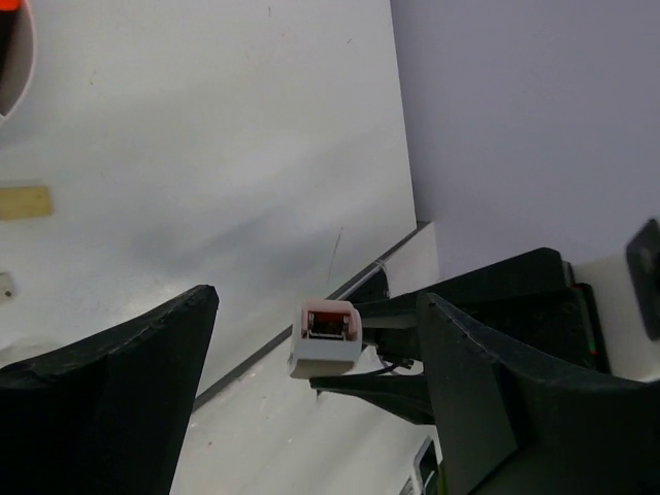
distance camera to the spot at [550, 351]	18 cm
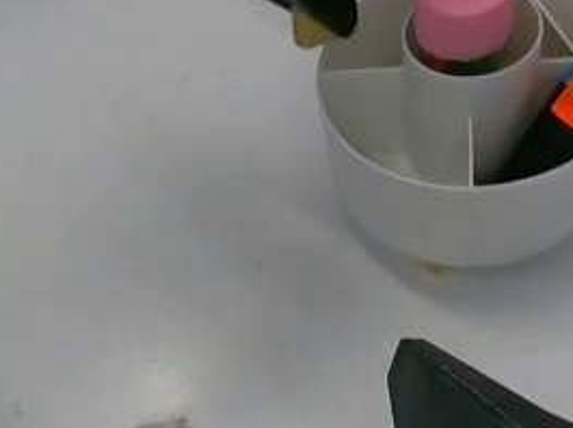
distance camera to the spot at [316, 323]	47 cm
